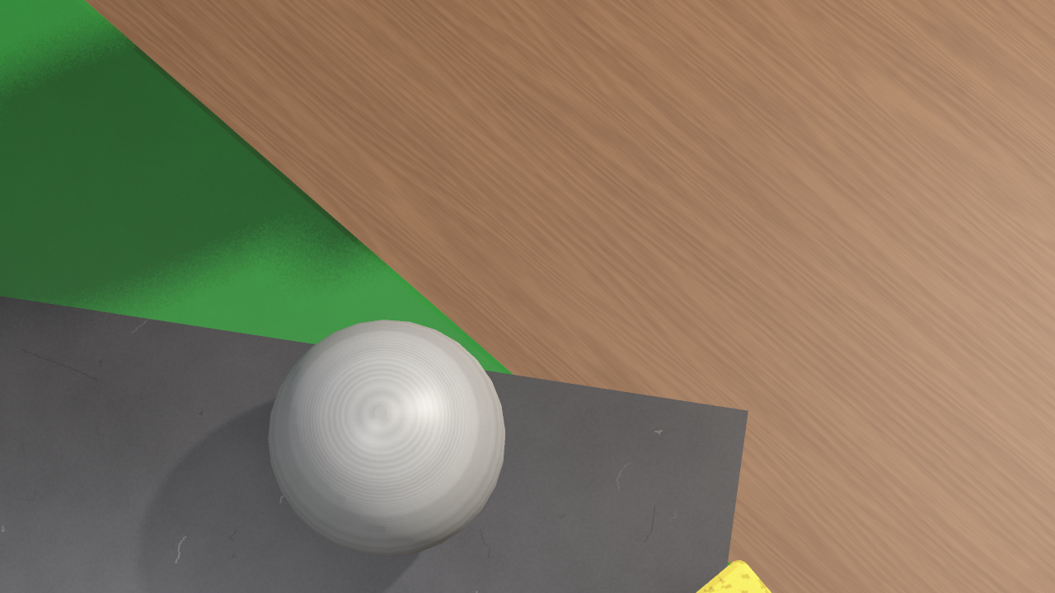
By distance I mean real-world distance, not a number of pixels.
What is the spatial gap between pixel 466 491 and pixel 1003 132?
2.745 ft

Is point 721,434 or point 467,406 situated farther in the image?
point 721,434

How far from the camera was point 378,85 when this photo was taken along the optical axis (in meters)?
1.422

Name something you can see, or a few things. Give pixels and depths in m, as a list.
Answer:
- ball [386,438]: 0.637 m

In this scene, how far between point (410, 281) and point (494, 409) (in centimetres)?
73.5

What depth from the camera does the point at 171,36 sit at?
1.429 m

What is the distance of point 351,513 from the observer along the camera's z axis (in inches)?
25.38

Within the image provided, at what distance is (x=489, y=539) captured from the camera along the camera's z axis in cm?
69.7

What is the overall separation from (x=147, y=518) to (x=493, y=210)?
72.0 centimetres

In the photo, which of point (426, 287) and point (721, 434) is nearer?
point (721, 434)

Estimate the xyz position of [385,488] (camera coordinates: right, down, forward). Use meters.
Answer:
(-0.038, 0.052, 0.639)

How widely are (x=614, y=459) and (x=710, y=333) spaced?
686 mm

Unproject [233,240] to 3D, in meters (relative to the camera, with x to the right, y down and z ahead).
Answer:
(-0.089, -0.017, 0.720)

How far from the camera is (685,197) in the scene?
4.610 feet

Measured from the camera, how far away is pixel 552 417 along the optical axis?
70.6cm

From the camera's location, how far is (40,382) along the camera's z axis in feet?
2.324

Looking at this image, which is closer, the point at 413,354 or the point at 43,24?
the point at 413,354

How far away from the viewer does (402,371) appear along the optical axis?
2.114 ft
